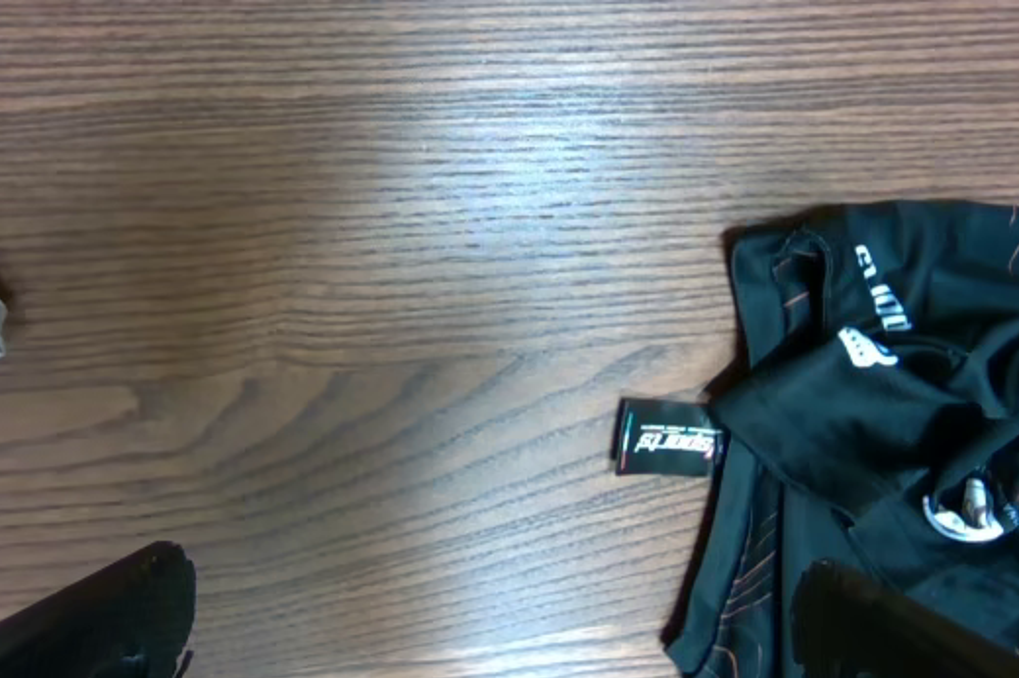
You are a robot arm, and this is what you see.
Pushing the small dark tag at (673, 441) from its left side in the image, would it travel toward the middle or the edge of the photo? the edge
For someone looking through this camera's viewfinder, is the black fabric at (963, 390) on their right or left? right
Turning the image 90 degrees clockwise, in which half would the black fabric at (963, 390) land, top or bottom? bottom
